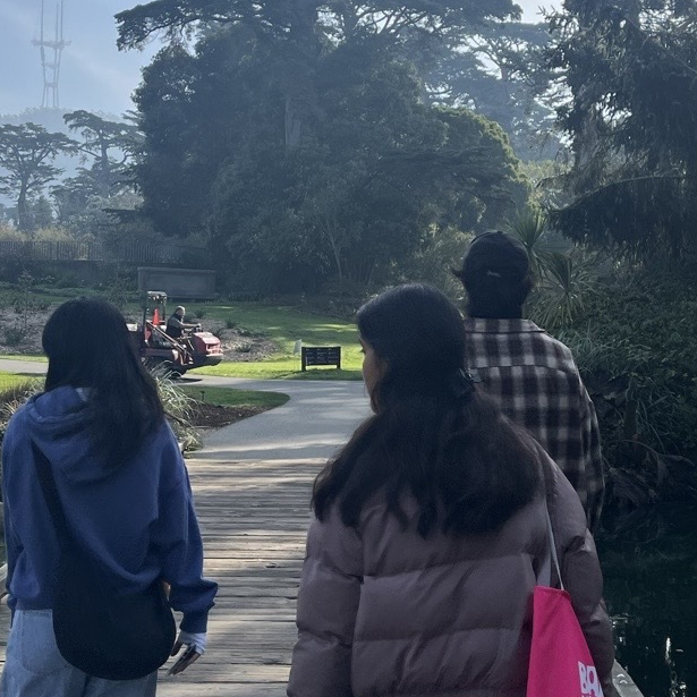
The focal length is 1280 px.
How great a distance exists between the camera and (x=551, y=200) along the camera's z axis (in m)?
42.6

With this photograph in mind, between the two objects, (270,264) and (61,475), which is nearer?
(61,475)

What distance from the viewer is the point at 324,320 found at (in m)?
40.8

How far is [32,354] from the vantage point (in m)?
28.9

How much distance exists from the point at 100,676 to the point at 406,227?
4233 cm

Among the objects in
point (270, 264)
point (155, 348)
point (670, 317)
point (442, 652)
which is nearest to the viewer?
point (442, 652)

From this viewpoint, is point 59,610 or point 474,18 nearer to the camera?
point 59,610

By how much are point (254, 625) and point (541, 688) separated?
4.96 m

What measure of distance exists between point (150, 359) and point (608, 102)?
8.64m

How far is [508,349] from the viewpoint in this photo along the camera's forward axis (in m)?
3.89

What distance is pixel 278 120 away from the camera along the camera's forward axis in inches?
1959

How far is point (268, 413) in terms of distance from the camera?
57.3 feet

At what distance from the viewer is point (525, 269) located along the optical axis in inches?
153

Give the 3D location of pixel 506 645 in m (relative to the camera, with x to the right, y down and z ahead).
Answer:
(0.29, 0.54, 2.37)

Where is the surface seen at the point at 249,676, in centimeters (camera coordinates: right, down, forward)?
(-47, 155, 624)

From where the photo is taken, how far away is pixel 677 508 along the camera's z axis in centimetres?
1382

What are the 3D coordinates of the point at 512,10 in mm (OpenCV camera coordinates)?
(6317, -12972, 48196)

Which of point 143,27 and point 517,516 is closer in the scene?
point 517,516

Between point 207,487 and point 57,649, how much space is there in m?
8.15

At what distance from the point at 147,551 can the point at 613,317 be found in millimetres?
14129

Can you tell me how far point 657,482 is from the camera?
14033mm

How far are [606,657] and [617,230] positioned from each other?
55.7 feet

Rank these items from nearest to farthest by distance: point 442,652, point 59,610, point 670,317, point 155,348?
point 442,652
point 59,610
point 670,317
point 155,348
